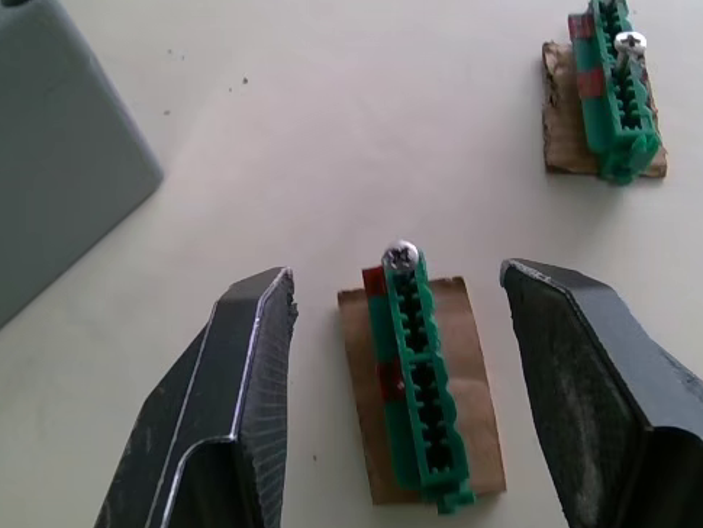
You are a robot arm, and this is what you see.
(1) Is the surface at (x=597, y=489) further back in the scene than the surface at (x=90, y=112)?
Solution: No
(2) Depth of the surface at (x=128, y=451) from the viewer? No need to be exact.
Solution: 61 millimeters
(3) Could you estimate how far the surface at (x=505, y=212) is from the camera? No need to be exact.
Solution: 128 millimeters
